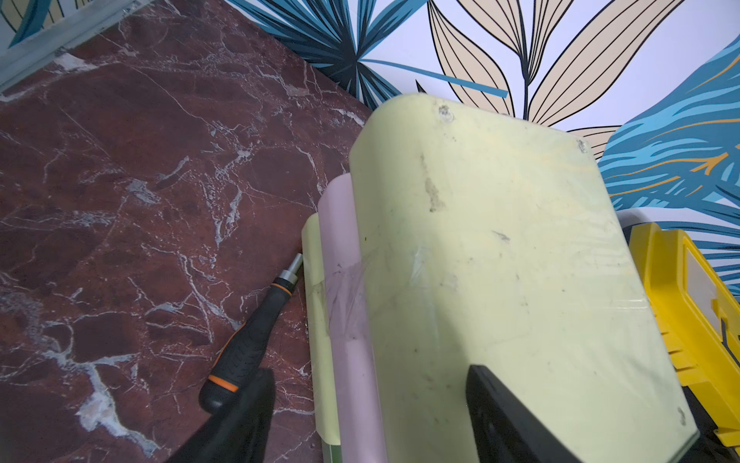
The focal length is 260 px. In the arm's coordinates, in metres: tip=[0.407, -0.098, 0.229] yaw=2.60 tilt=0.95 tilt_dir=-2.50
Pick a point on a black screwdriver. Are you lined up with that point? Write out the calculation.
Black screwdriver: at (248, 344)
Going straight down, the gripper lands at: (273, 356)
Offset right in the picture ≈ -0.027 m
Offset up in the picture ≈ 0.010 m
Picture right, in the arm's axes = (cos(yaw), sin(yaw)) = (cos(2.60), sin(2.60)) = (-0.857, 0.516)
Picture up, in the arm's axes = (-sin(yaw), cos(yaw)) = (-0.516, -0.857)
Move = offset right · picture right + offset up · picture up = -0.027 · (-0.857, 0.516) + 0.010 · (-0.516, -0.857) = (0.018, -0.023) m
Target = tip + move = (0.407, -0.098) + (0.018, -0.023) = (0.425, -0.121) m
Distance to move = √(0.018² + (-0.023)²) = 0.029 m
Lined up (within 0.02 m)? 0.029 ≥ 0.02, so no
